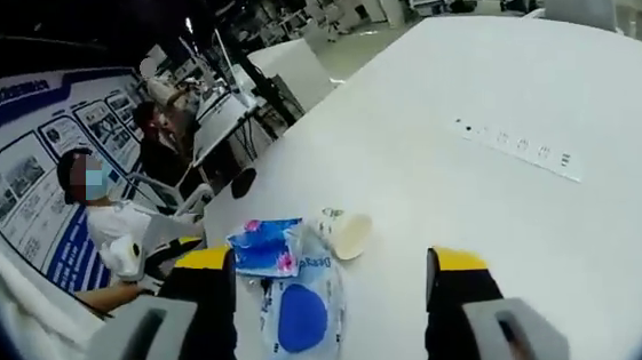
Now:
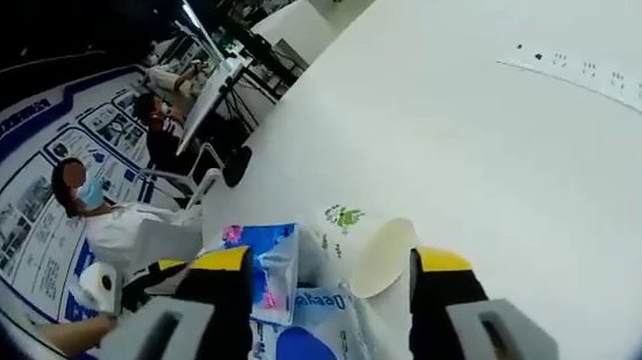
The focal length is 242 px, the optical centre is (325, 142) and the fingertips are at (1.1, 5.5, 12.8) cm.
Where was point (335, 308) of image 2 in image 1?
[324, 267]
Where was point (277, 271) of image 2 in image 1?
[291, 241]
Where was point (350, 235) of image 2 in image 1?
[336, 221]
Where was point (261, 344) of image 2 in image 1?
[269, 299]
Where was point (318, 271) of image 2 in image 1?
[315, 244]
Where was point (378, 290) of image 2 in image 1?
[351, 257]
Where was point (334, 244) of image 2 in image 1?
[327, 226]
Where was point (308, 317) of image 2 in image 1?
[306, 276]
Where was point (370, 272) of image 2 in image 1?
[348, 243]
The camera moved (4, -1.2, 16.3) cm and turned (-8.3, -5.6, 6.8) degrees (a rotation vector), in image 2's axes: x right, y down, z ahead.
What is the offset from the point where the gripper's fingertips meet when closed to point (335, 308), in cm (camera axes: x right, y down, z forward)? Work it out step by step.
Match in image 1: (324, 267)
Lens distortion: too large to triangulate
Estimated depth ≈ 17.2 cm
Right of the camera ≈ 0.9 cm
Down from the camera ≈ 14.2 cm
From the fingertips = (right, down, depth) - fingertips = (0.9, 14.2, 17.2) - (1.1, 5.5, 12.8) = (-0.2, 8.7, 4.4) cm
Between the fingers? no
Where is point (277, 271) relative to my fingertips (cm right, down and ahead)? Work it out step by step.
Match in image 1: (291, 241)
Lens distortion: large, but it has little effect on this depth
With the camera's turn undone = (291, 241) rotated by (8.3, 5.6, -6.8) degrees = (325, 203)
Parallax in y = 203 - 271 = -68 px
Pixels from centre = 203 - 142 = 61 px
Depth = (focal length * move down - pixels from centre * move ahead) / parallax = (242 * (-1.2) - 61 * 16.3) / (-68) = (-290.4 - 994.3) / (-68) = -1284.7 / (-68) = 18.9 cm
Right of the camera ≈ -4.3 cm
Down from the camera ≈ 11.4 cm
From the fingertips = (right, down, depth) - fingertips = (-4.3, 11.4, 18.9) - (1.1, 5.5, 12.8) = (-5.4, 5.9, 6.1) cm
Between the fingers? no
